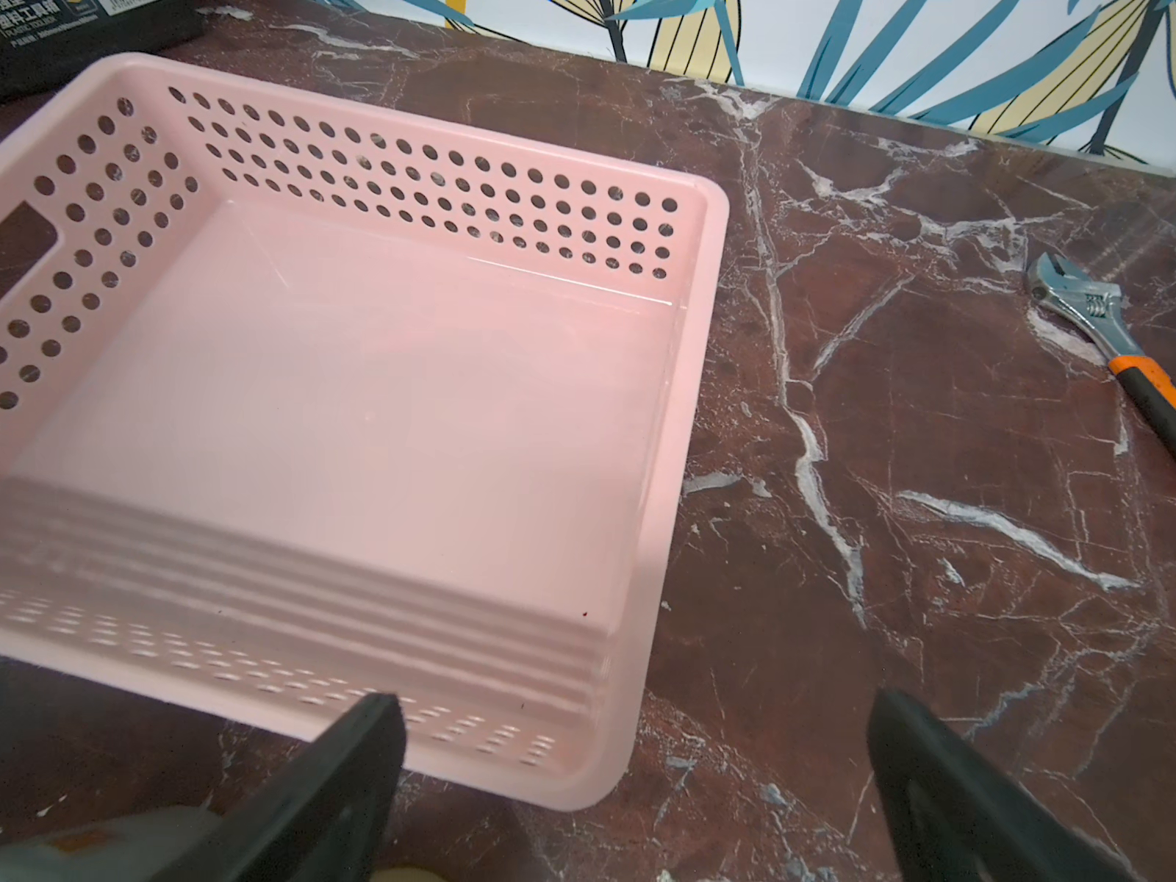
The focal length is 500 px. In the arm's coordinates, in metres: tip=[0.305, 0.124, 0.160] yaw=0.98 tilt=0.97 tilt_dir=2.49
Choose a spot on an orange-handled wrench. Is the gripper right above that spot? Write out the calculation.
Orange-handled wrench: at (1066, 292)
Going straight down, the gripper lands at: (620, 722)
Error right in the image ≈ 0.300 m
Error up in the image ≈ 0.240 m
Image right, in the arm's axes = (cos(yaw), sin(yaw)) = (cos(0.98), sin(0.98)) = (0.557, 0.830)
Image up, in the arm's axes = (-sin(yaw), cos(yaw)) = (-0.830, 0.557)
Move = error right * image right + error up * image up = 0.300 * (0.557, 0.830) + 0.240 * (-0.830, 0.557) = (-0.032, 0.383) m
Goal = tip + move = (0.305, 0.124) + (-0.032, 0.383) = (0.273, 0.507) m
Distance to move = sqrt((-0.032)^2 + 0.383^2) = 0.384 m
Lined up (within 0.02 m)? 0.384 >= 0.02, so no
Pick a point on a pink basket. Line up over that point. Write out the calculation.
Pink basket: at (320, 406)
Going straight down, the gripper lands at: (620, 722)
Error right in the image ≈ -0.165 m
Error up in the image ≈ 0.144 m
Image right, in the arm's axes = (cos(yaw), sin(yaw)) = (cos(0.98), sin(0.98)) = (0.557, 0.830)
Image up, in the arm's axes = (-sin(yaw), cos(yaw)) = (-0.830, 0.557)
Move = error right * image right + error up * image up = -0.165 * (0.557, 0.830) + 0.144 * (-0.830, 0.557) = (-0.211, -0.057) m
Goal = tip + move = (0.305, 0.124) + (-0.211, -0.057) = (0.094, 0.067) m
Distance to move = sqrt((-0.211)^2 + (-0.057)^2) = 0.219 m
Lined up already (within 0.02 m)? 0.219 >= 0.02, so no
